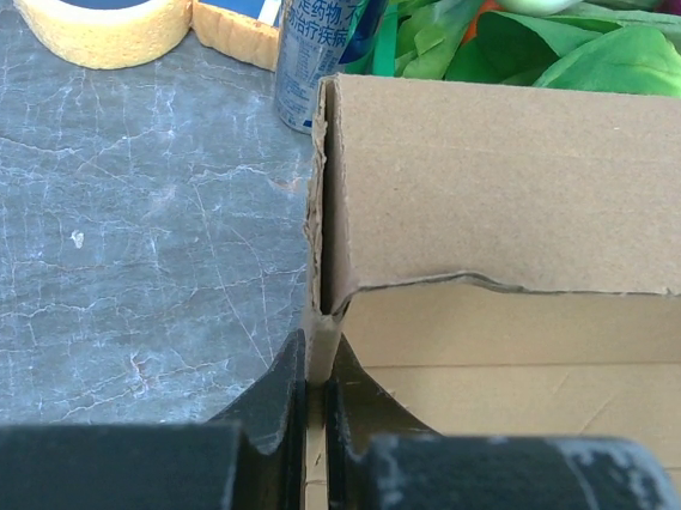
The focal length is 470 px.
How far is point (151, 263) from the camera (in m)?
0.26
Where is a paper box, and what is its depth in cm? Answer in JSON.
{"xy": [504, 234], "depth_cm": 8.5}
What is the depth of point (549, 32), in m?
0.25
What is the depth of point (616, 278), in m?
0.08
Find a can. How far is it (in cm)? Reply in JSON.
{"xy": [329, 31], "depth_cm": 22.4}
